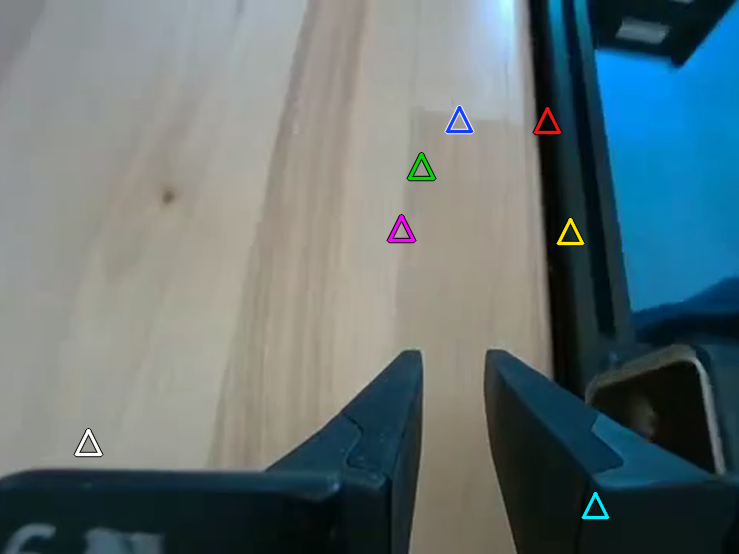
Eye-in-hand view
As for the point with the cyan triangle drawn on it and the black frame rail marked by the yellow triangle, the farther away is the black frame rail marked by the yellow triangle.
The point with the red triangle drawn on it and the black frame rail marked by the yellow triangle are 5.4 centimeters apart.
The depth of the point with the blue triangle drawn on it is 19.7 centimeters.
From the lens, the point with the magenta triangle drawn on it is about 17.4 centimeters away.
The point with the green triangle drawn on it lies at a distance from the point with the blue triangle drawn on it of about 3.0 centimeters.
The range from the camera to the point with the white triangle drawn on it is 13.7 centimeters.
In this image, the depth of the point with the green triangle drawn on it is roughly 18.5 centimeters.
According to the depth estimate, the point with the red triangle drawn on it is 20.1 centimeters from the camera.
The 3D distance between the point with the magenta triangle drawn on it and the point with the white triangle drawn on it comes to 11.2 centimeters.
